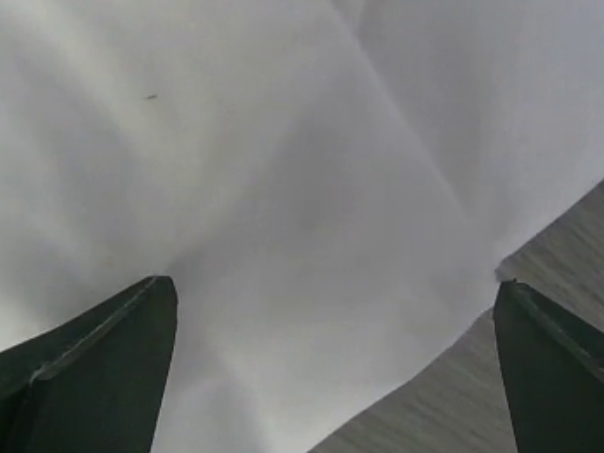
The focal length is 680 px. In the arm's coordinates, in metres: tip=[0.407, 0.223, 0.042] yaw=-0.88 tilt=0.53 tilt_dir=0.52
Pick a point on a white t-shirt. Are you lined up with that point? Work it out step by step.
White t-shirt: at (294, 56)
Spot straight below the gripper: (328, 273)
Gap right in the picture ≈ -0.007 m
Gap up in the picture ≈ 0.051 m
Picture right, in the arm's axes = (cos(yaw), sin(yaw)) = (cos(-0.88), sin(-0.88)) = (0.637, -0.771)
Picture up, in the arm's axes = (-sin(yaw), cos(yaw)) = (0.771, 0.637)
Move = gap right · picture right + gap up · picture up = -0.007 · (0.637, -0.771) + 0.051 · (0.771, 0.637) = (0.035, 0.038) m
Goal = tip + move = (0.407, 0.223) + (0.035, 0.038) = (0.442, 0.261) m
Length of the move = √(0.035² + 0.038²) = 0.052 m
Lined up (within 0.02 m)? 0.052 ≥ 0.02, so no
